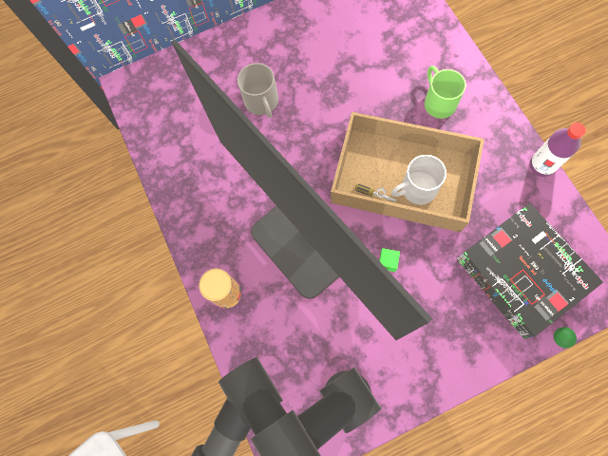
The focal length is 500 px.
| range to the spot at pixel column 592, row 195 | 2.064 meters |
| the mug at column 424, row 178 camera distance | 1.159 meters |
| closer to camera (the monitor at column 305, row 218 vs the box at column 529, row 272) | the monitor |
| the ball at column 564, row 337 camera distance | 1.013 meters |
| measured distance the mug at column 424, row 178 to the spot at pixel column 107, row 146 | 1.619 meters |
